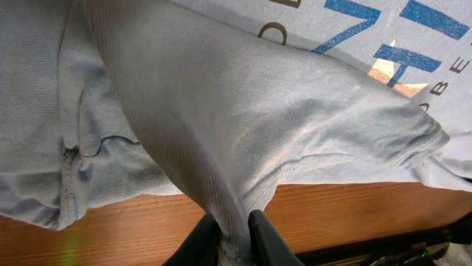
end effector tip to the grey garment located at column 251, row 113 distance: 0.05m
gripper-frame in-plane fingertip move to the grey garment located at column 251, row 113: right 0.01m and up 0.03m
